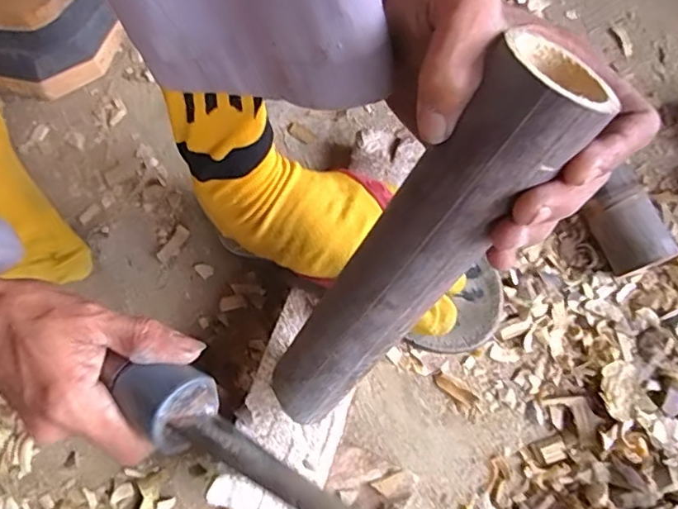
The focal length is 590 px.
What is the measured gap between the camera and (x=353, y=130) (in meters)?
0.52

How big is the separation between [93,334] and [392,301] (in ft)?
0.48

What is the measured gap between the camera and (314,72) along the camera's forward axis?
0.24 m

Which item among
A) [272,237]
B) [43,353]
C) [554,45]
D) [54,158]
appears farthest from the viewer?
[54,158]

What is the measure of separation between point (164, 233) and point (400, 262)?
0.942ft

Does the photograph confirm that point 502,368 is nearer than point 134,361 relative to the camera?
No

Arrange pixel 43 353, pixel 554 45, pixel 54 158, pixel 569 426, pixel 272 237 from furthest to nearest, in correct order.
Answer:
pixel 54 158 → pixel 569 426 → pixel 272 237 → pixel 43 353 → pixel 554 45

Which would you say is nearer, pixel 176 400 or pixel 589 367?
pixel 176 400

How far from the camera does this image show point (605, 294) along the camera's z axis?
483 mm

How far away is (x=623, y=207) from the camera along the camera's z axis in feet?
1.51

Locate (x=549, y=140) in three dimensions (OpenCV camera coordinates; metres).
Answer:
(0.073, -0.040, 0.204)

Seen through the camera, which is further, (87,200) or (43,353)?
(87,200)

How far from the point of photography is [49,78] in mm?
490

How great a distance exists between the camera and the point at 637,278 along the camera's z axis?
487 mm

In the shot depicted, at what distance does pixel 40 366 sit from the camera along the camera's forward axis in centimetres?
27.5

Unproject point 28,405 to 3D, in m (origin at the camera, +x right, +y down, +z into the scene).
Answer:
(-0.148, 0.072, 0.277)

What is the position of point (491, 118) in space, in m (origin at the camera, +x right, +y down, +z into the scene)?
(0.055, -0.049, 0.211)

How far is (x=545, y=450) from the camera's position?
1.457 ft

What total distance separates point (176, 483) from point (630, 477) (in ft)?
1.08

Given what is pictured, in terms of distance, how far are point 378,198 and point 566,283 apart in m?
0.19

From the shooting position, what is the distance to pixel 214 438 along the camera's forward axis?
0.28m

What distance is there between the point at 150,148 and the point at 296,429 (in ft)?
0.90

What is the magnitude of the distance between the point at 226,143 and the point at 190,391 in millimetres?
144
